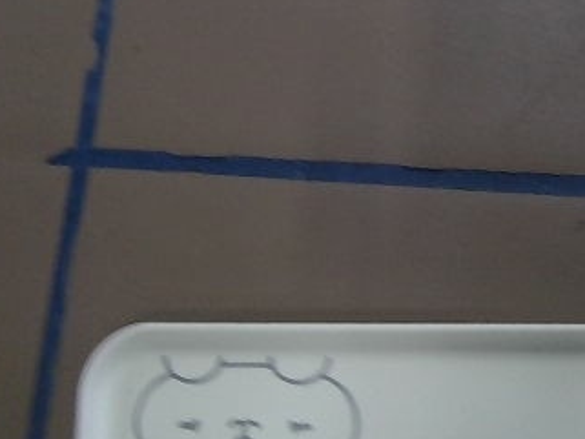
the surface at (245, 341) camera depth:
38.7 cm.
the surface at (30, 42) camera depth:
45.2 cm.
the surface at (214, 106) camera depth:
41.7 cm.
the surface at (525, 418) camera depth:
34.9 cm.
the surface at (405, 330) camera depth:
36.7 cm.
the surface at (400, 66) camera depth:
39.6 cm.
